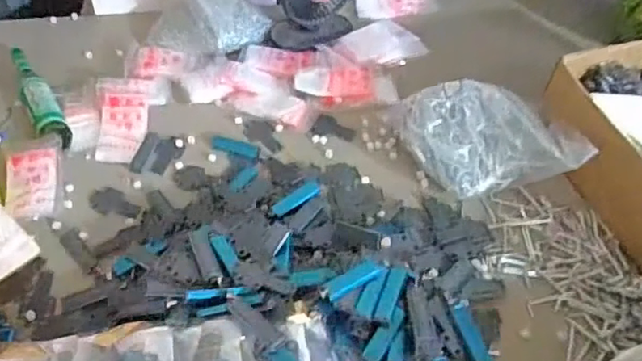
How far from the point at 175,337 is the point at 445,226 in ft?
1.28

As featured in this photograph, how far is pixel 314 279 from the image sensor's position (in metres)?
0.69

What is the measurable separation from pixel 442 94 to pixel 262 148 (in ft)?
0.88

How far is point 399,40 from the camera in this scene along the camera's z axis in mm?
1048

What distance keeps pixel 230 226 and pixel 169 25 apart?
439 mm

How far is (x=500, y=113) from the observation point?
86.9cm

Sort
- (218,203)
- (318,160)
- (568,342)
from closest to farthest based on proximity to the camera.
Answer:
1. (568,342)
2. (218,203)
3. (318,160)

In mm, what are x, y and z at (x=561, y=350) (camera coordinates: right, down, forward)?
(268, 194, 713)

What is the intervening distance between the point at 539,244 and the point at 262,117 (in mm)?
426

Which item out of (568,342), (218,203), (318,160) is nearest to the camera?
(568,342)

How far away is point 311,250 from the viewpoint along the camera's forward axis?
742 millimetres

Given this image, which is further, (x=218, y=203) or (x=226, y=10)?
(x=226, y=10)

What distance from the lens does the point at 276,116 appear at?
932 mm

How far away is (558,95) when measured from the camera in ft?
2.89

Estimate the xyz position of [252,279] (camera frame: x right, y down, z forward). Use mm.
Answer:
(-78, 112, 677)

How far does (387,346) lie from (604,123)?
40.8 centimetres

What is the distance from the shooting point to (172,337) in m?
0.62

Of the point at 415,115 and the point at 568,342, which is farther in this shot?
the point at 415,115

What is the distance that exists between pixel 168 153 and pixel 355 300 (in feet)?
1.24

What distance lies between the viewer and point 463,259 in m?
0.79

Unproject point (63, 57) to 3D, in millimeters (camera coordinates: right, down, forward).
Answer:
(-453, -217, 1025)

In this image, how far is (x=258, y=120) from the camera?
929 millimetres

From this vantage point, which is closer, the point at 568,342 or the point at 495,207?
the point at 568,342
